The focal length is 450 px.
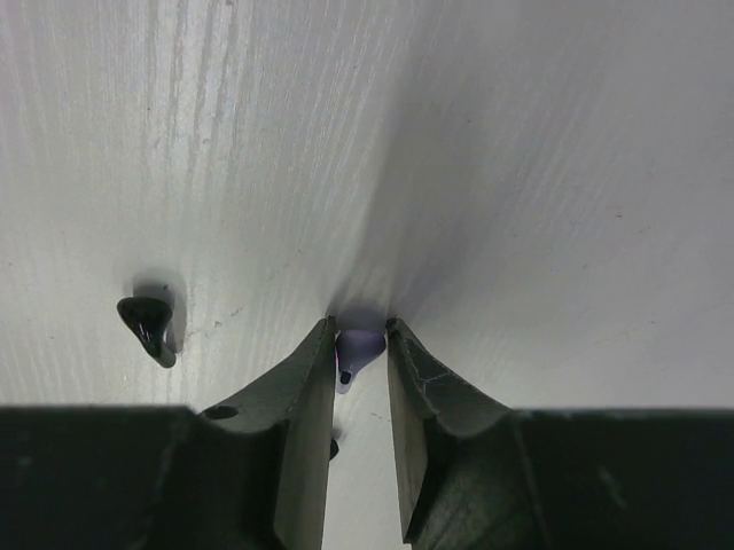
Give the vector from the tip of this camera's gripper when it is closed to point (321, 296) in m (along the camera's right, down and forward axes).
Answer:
(-0.013, -0.010, -0.005)

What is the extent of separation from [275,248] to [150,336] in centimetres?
5.0

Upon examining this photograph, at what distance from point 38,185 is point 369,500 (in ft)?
0.619

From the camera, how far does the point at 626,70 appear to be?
0.103 m

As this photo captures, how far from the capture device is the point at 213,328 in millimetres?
154

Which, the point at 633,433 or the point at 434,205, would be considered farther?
the point at 434,205

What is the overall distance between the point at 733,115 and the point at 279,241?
0.121 m

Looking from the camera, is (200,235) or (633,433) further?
(200,235)

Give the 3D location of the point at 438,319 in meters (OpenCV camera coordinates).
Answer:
(0.024, 0.014, 0.148)

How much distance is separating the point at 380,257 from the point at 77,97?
8.9 centimetres

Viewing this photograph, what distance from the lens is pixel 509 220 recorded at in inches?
4.98

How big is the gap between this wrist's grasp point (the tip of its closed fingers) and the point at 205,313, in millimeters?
53

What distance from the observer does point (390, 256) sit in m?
0.135

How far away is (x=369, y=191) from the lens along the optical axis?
0.403 ft

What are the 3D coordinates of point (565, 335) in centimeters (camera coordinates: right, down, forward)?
(6.7, 2.0, 15.1)

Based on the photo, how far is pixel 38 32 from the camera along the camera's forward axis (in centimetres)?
10.2

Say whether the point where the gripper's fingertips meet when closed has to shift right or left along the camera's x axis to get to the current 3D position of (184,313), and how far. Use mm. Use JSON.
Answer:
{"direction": "left", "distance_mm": 60}

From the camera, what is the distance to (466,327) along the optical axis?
5.91 inches

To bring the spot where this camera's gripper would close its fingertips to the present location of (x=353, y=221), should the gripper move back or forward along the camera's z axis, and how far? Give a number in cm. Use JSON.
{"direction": "back", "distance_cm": 2.1}

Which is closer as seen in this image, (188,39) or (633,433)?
(633,433)

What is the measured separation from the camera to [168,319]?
0.475 ft

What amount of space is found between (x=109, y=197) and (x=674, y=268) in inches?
6.60

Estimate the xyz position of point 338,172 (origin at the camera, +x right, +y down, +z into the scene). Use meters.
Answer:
(-0.007, -0.028, 0.120)

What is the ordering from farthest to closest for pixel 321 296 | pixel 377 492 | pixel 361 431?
pixel 377 492, pixel 361 431, pixel 321 296

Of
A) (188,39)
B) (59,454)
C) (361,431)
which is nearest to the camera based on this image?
(59,454)

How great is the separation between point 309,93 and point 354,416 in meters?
0.124

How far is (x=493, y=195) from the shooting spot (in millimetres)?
122
